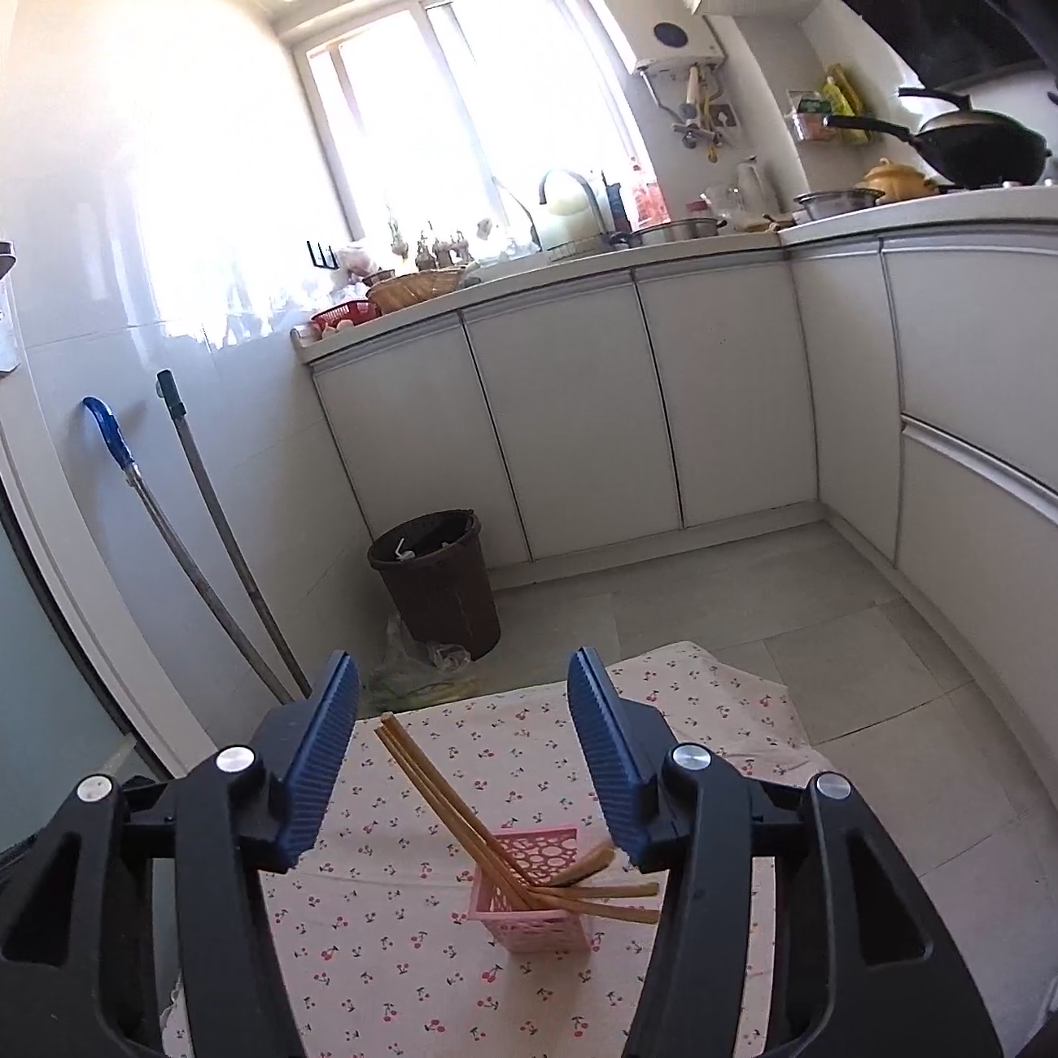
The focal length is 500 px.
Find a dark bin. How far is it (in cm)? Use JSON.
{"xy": [440, 589], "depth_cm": 104.0}
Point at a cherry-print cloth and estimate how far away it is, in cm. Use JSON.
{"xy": [359, 964], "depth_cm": 31.3}
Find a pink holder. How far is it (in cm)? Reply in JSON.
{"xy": [544, 850], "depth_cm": 31.9}
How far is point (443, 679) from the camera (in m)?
1.038
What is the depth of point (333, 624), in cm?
106.2
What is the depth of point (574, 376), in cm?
108.0
